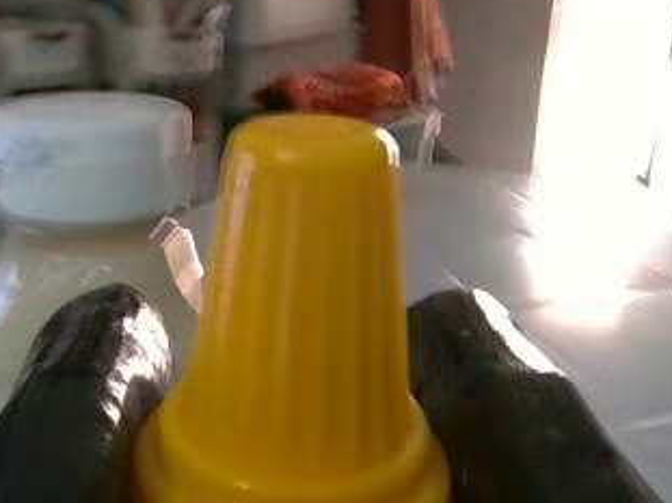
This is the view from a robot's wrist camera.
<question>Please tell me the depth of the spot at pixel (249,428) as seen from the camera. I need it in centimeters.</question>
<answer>6.7cm.</answer>
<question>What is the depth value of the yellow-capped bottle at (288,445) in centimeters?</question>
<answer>6.6cm.</answer>
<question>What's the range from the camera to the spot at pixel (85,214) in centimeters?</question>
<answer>11.9cm.</answer>
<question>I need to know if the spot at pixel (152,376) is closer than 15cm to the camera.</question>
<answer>Yes.</answer>
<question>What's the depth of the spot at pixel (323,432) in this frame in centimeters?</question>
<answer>6.7cm.</answer>
